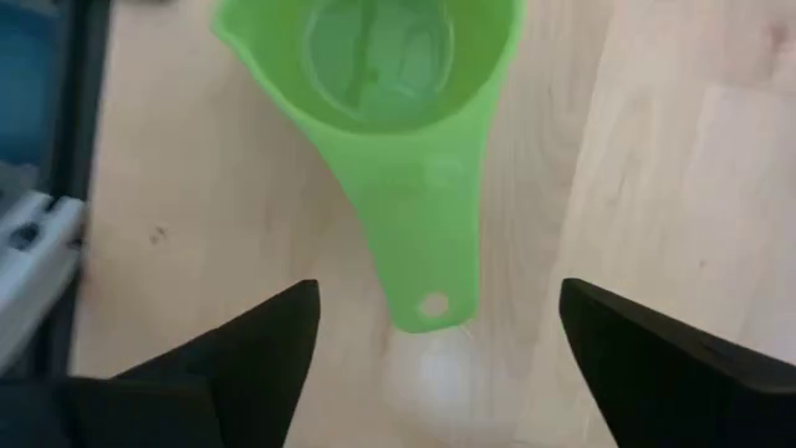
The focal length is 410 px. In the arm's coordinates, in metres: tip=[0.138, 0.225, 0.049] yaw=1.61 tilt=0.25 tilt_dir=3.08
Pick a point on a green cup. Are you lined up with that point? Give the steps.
Green cup: pixel (379, 70)
Spot straight below the gripper: (423, 260)
Error right in the picture ≈ -0.016 m
Error up in the picture ≈ 0.071 m
Picture right, in the arm's axes = (cos(yaw), sin(yaw)) = (cos(1.61), sin(1.61)) = (-0.039, 0.999)
Picture up, in the arm's axes = (-sin(yaw), cos(yaw)) = (-0.999, -0.039)
Move = error right × picture right + error up × picture up = -0.016 × (-0.039, 0.999) + 0.071 × (-0.999, -0.039) = (-0.070, -0.019) m
Goal = tip + move = (0.138, 0.225) + (-0.070, -0.019) = (0.068, 0.206) m
Length of the move = √((-0.070)² + (-0.019)²) = 0.073 m
Lined up (within 0.02 m)? 0.073 ≥ 0.02, so no
